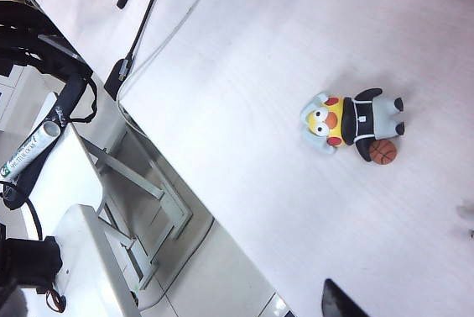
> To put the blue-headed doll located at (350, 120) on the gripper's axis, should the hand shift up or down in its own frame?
down
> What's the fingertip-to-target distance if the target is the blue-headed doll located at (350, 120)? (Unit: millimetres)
approximately 177 millimeters
